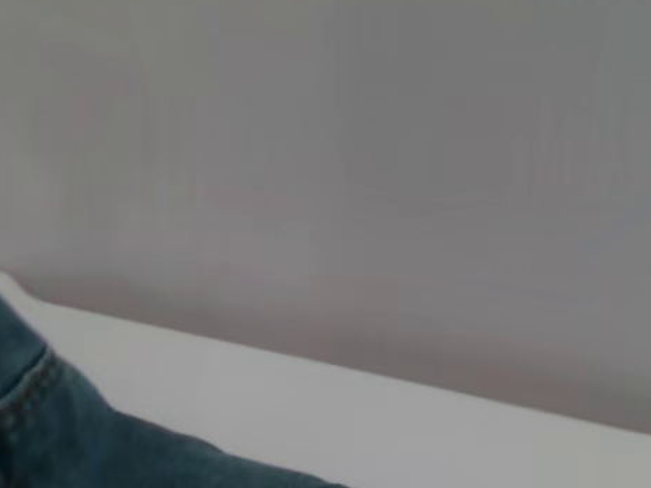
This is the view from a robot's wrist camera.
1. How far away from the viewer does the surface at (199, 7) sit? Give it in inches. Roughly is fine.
15 inches
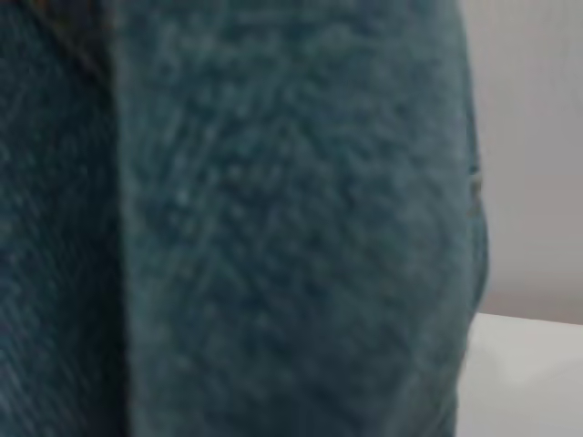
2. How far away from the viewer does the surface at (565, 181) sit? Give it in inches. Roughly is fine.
13 inches
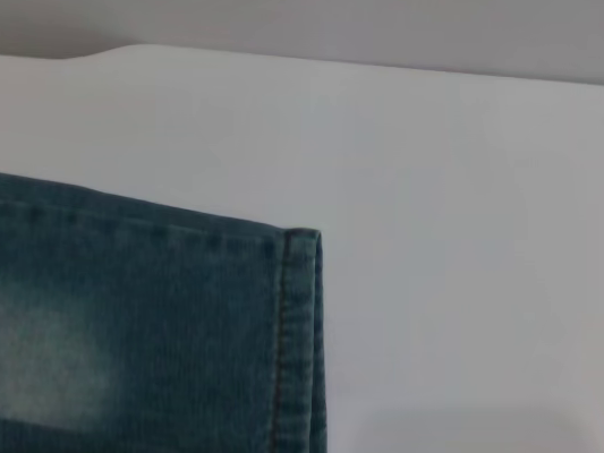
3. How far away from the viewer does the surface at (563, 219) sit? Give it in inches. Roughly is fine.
16 inches
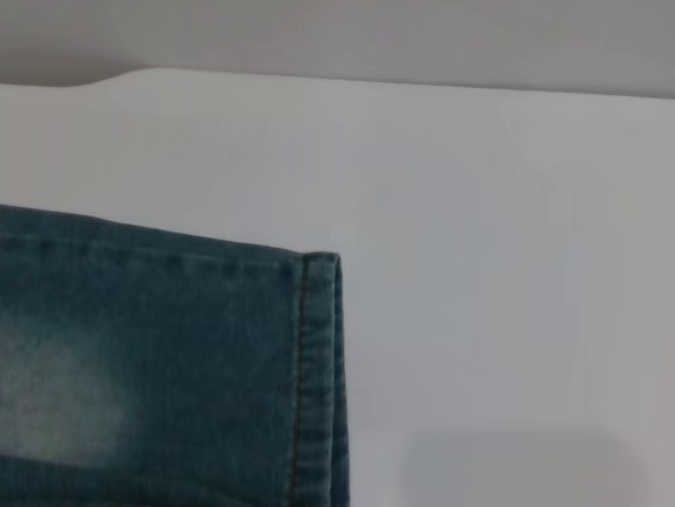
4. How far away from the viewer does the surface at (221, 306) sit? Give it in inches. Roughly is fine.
13 inches
